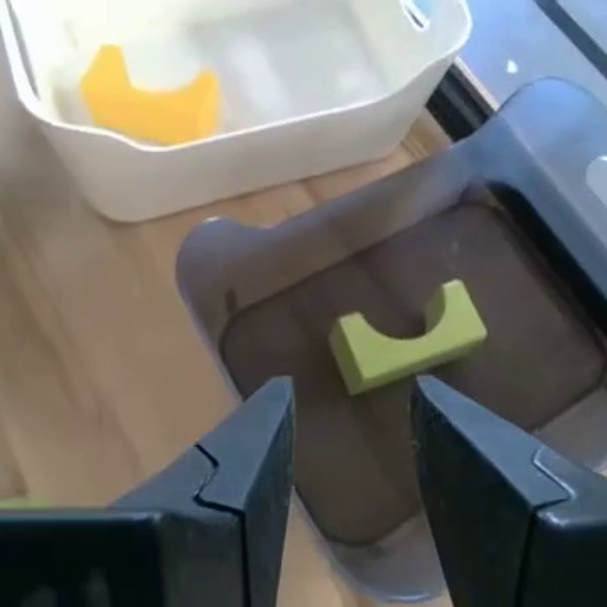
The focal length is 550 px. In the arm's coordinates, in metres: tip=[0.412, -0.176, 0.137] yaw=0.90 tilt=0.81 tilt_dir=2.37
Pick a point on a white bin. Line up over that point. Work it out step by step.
White bin: at (263, 127)
Going straight down, the gripper lands at: (296, 489)
Error right in the image ≈ -0.021 m
Error up in the image ≈ 0.142 m
Image right, in the arm's axes = (cos(yaw), sin(yaw)) = (cos(0.90), sin(0.90)) = (0.622, 0.783)
Image up, in the arm's axes = (-sin(yaw), cos(yaw)) = (-0.783, 0.622)
Move = error right · image right + error up · image up = -0.021 · (0.622, 0.783) + 0.142 · (-0.783, 0.622) = (-0.124, 0.072) m
Goal = tip + move = (0.412, -0.176) + (-0.124, 0.072) = (0.288, -0.104) m
Distance to move = √((-0.124)² + 0.072²) = 0.143 m
Lined up before the move (within 0.02 m)? 0.143 ≥ 0.02, so no
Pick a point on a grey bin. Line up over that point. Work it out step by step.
Grey bin: at (548, 203)
Going straight down, the gripper lands at: (296, 489)
Error right in the image ≈ 0.125 m
Error up in the image ≈ 0.137 m
Image right, in the arm's axes = (cos(yaw), sin(yaw)) = (cos(0.90), sin(0.90)) = (0.622, 0.783)
Image up, in the arm's axes = (-sin(yaw), cos(yaw)) = (-0.783, 0.622)
Move = error right · image right + error up · image up = 0.125 · (0.622, 0.783) + 0.137 · (-0.783, 0.622) = (-0.030, 0.183) m
Goal = tip + move = (0.412, -0.176) + (-0.030, 0.183) = (0.382, 0.007) m
Distance to move = √((-0.030)² + 0.183²) = 0.185 m
Lined up before the move (within 0.02 m)? 0.185 ≥ 0.02, so no
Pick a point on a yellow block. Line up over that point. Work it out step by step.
Yellow block: at (149, 100)
Going straight down, the gripper lands at: (296, 489)
Error right in the image ≈ -0.078 m
Error up in the image ≈ 0.178 m
Image right, in the arm's axes = (cos(yaw), sin(yaw)) = (cos(0.90), sin(0.90)) = (0.622, 0.783)
Image up, in the arm's axes = (-sin(yaw), cos(yaw)) = (-0.783, 0.622)
Move = error right · image right + error up · image up = -0.078 · (0.622, 0.783) + 0.178 · (-0.783, 0.622) = (-0.188, 0.050) m
Goal = tip + move = (0.412, -0.176) + (-0.188, 0.050) = (0.224, -0.126) m
Distance to move = √((-0.188)² + 0.050²) = 0.195 m
Lined up before the move (within 0.02 m)? 0.195 ≥ 0.02, so no
